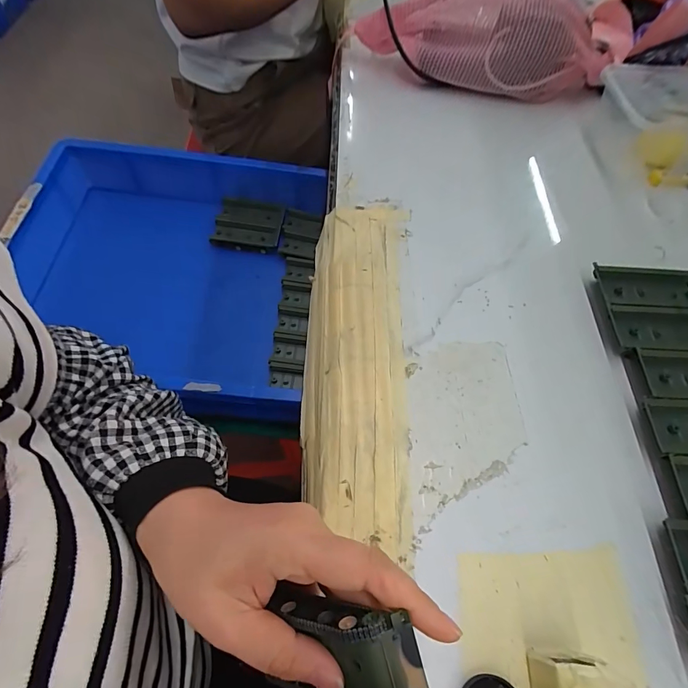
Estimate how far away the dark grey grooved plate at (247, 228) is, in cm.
57.5
